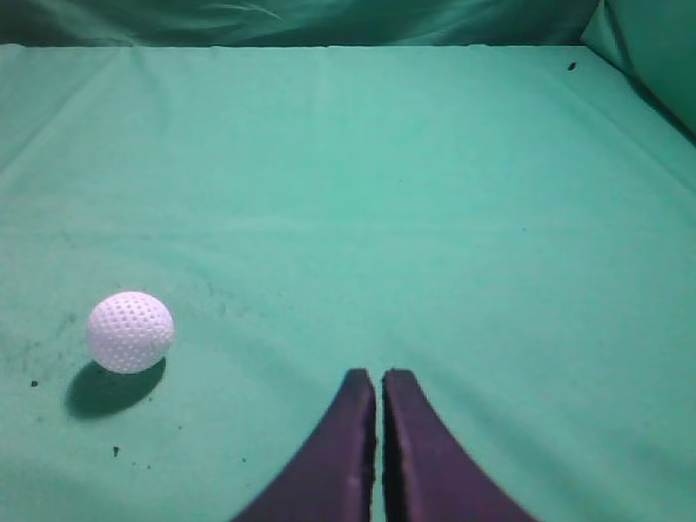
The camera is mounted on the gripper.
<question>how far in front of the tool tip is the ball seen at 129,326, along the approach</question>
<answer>Something like 12.6 cm.</answer>
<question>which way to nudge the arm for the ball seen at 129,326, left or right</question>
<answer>Left, I think.</answer>
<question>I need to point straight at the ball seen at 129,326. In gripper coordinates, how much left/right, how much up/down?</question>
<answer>Go 10.7 cm left and 6.9 cm down.</answer>
